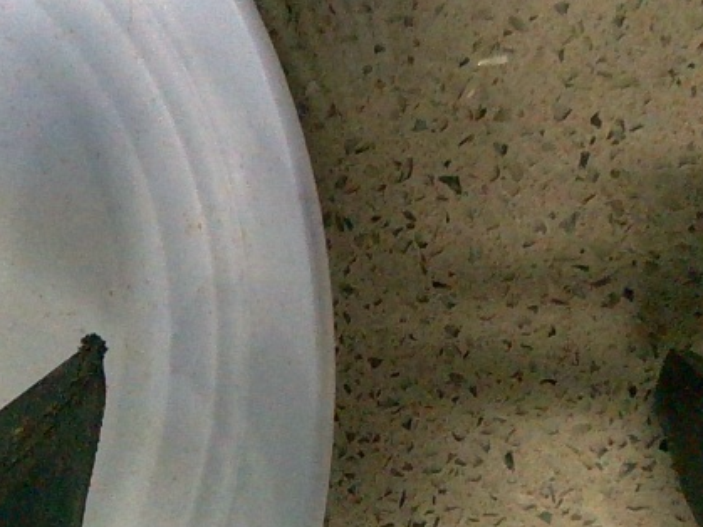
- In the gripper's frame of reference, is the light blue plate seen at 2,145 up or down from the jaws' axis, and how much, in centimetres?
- 2.4 cm up
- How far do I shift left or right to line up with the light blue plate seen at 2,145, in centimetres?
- 6.2 cm left
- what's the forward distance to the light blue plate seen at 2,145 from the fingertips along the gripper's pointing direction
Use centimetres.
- 2.9 cm
